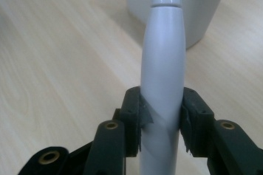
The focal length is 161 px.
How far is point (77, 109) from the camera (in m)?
0.215
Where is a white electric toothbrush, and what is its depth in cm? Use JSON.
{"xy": [162, 74], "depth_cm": 8.0}
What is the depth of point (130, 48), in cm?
25.4
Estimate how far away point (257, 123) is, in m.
0.207
